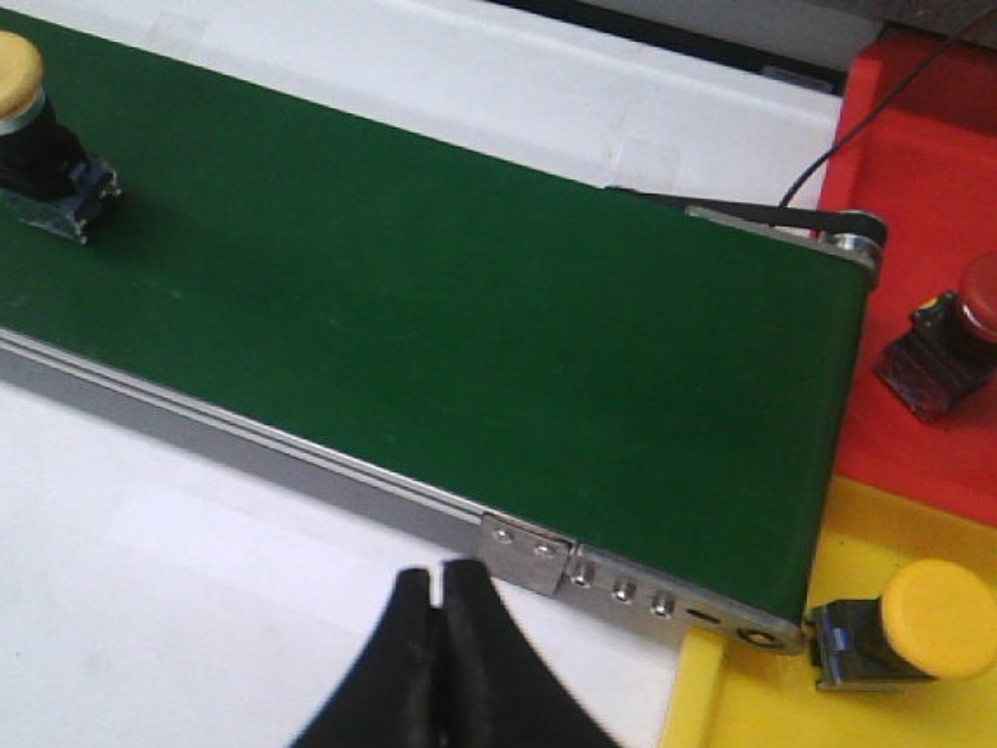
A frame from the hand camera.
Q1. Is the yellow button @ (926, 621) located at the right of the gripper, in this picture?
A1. yep

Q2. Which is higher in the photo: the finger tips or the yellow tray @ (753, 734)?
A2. the finger tips

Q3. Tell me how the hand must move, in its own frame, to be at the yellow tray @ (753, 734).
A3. right 11.9 cm; down 16.4 cm; forward 16.2 cm

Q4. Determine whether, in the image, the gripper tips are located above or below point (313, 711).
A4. above

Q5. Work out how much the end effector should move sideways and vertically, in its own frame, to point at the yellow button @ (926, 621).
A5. right 15.2 cm; down 8.9 cm

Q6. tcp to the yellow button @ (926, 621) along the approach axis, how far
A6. roughly 12.8 cm

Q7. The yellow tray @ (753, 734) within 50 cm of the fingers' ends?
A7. yep

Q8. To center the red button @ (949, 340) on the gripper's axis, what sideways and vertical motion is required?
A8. right 20.6 cm; down 2.9 cm

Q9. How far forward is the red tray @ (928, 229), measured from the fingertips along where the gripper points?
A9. roughly 32.7 cm

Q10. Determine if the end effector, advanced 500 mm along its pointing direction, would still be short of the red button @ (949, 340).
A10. nope

